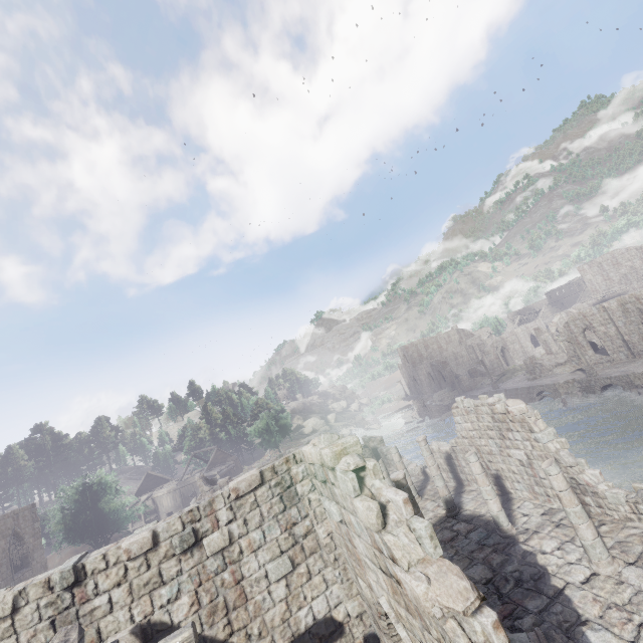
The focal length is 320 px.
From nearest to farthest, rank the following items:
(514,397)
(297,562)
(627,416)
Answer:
(297,562) → (627,416) → (514,397)

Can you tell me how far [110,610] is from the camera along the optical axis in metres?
6.77

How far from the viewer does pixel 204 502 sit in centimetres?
785

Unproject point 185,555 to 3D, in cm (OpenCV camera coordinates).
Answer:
(-314, 539, 741)

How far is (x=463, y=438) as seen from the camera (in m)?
17.7

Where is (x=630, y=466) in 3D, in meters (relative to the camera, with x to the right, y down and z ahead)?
(19.55, 9.19, 20.34)

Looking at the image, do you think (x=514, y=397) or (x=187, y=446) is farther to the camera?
(x=187, y=446)

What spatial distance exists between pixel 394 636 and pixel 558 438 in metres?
10.9

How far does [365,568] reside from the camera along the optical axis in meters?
6.48

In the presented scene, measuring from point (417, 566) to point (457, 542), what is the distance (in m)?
11.8

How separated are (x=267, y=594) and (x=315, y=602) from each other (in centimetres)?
122

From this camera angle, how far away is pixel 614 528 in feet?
36.6

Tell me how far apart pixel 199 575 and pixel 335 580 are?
130 inches

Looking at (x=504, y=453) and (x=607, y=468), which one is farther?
(x=607, y=468)

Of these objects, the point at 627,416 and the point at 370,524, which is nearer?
the point at 370,524

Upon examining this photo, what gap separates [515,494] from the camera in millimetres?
15477

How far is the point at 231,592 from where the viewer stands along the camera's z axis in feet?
24.5

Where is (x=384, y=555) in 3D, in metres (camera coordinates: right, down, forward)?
(1.02, 3.81, 5.24)

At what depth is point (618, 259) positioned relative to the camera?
50.1m

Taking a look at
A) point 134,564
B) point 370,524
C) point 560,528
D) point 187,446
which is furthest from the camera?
point 187,446

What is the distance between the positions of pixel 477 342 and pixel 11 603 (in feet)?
270

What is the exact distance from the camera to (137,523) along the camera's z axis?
1825 inches

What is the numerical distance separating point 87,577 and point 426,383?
75731 millimetres
